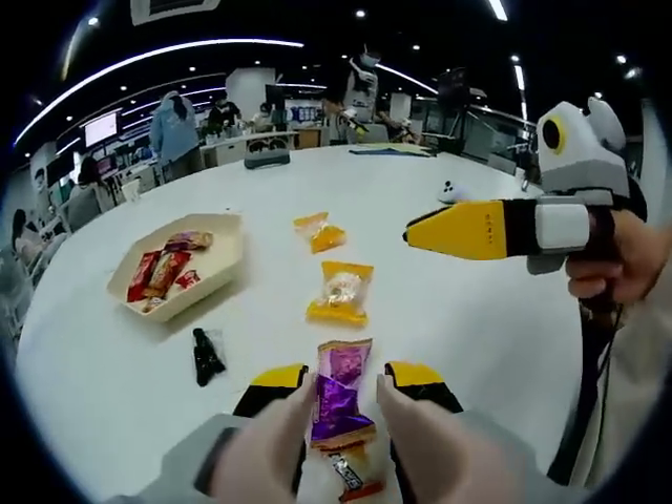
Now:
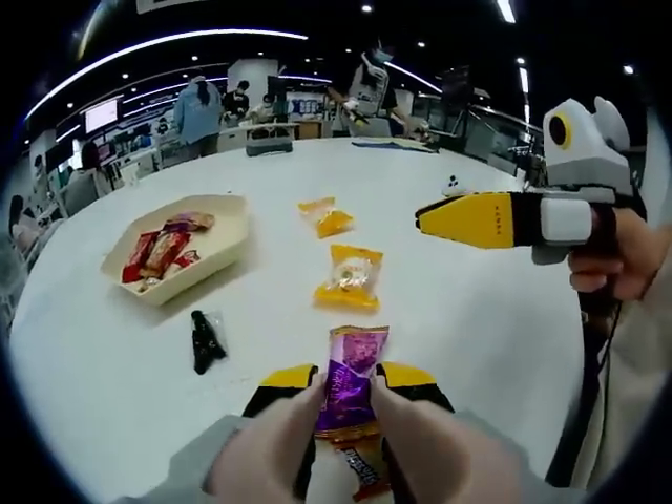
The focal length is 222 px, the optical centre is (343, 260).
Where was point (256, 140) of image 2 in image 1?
[253, 153]
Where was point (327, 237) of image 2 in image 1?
[319, 253]
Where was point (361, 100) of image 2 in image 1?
[357, 107]
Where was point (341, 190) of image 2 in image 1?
[335, 202]
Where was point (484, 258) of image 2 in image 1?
[477, 266]
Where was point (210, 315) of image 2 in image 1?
[210, 332]
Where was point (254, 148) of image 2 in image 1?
[251, 161]
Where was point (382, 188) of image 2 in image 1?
[377, 198]
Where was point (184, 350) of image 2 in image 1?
[186, 365]
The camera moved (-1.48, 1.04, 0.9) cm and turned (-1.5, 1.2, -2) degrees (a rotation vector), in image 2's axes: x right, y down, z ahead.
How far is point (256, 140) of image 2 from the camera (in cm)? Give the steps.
In image 1: (253, 153)
Lens distortion: too large to triangulate
Depth ≈ 63.6 cm
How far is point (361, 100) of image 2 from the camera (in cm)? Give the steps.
In image 1: (357, 107)
Lens distortion: too large to triangulate
Depth ≈ 120.4 cm
